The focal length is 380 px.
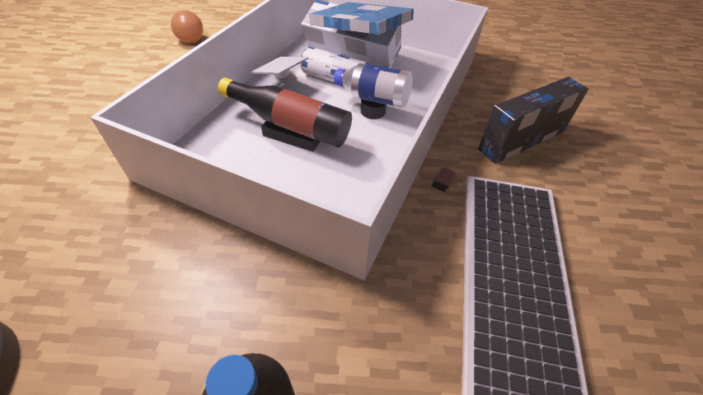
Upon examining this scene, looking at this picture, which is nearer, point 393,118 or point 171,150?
point 171,150

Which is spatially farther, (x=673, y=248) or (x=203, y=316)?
(x=673, y=248)

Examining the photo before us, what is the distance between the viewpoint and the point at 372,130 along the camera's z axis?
680 millimetres

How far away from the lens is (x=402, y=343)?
0.440 m

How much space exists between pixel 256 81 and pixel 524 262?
1.944 ft

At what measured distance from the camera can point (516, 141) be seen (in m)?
0.619

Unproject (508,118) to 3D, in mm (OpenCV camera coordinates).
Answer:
(238, -121, 573)

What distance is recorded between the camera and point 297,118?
59.2 cm

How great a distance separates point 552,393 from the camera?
1.290 ft

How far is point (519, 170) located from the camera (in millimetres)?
628

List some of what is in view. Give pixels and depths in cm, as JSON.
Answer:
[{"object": "bottle", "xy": [292, 111], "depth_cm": 59.2}, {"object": "ball", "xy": [186, 26], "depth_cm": 81.3}, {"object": "keyboard", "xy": [517, 300], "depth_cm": 45.9}]

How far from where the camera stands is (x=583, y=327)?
0.458m

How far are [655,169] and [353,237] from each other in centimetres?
56.7

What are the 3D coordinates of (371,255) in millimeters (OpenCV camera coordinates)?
(24, 72, 470)

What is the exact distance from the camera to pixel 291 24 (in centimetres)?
84.2

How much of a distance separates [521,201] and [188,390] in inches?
19.55

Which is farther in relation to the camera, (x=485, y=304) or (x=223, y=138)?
(x=223, y=138)

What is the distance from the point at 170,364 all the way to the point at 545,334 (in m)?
0.424
